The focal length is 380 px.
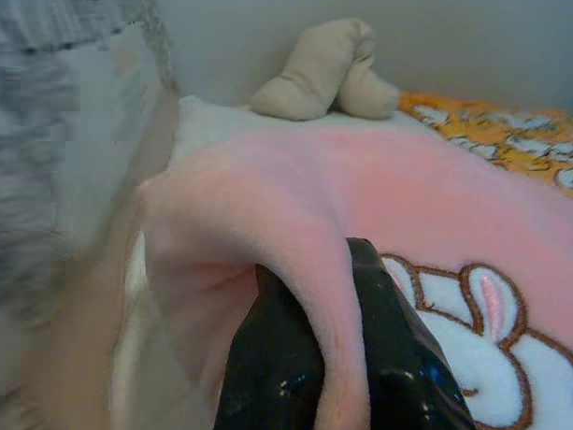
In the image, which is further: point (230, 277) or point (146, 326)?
point (146, 326)

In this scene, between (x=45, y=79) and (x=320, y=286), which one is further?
(x=45, y=79)

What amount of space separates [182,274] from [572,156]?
1.22m

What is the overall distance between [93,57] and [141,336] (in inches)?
14.15

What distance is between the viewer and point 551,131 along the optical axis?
124.0 cm

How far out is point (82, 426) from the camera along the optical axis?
0.30 metres

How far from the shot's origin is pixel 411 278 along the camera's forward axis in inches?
4.29

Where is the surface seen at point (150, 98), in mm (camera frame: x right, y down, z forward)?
(-291, -248, 819)

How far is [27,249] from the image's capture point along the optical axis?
0.28 meters

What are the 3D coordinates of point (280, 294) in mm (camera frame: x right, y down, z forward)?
(-1, 13, 63)

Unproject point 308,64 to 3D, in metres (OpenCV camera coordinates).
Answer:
(0.066, -0.448, 1.138)

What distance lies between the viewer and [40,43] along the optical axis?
357 millimetres

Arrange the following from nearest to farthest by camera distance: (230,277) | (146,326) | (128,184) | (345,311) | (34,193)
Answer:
1. (345,311)
2. (230,277)
3. (34,193)
4. (146,326)
5. (128,184)

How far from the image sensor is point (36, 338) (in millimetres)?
284

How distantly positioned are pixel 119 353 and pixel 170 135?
61.5 cm

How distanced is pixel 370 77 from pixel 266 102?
33.6 cm

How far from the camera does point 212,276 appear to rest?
0.11 metres

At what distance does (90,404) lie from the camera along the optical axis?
1.034ft

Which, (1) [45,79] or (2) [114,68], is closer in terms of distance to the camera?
(1) [45,79]

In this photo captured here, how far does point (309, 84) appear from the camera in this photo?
1133mm

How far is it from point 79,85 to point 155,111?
0.44 m

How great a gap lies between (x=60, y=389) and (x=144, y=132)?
527mm

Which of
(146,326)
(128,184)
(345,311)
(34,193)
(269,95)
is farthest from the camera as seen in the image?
(269,95)
